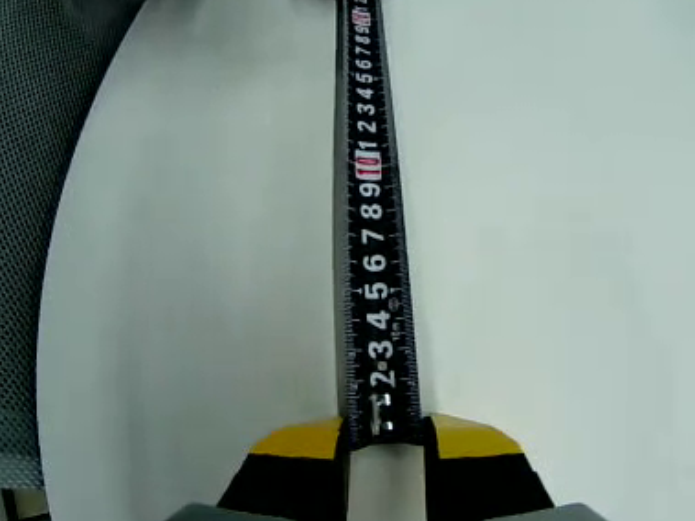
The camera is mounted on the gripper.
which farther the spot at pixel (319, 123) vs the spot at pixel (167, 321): the spot at pixel (319, 123)
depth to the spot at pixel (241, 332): 0.144 meters
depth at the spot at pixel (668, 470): 0.106 meters
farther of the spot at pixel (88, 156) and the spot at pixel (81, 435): the spot at pixel (88, 156)
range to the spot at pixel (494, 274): 0.142 meters
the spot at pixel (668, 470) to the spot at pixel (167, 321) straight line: 0.224 meters
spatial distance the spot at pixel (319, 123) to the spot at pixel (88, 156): 0.138 meters
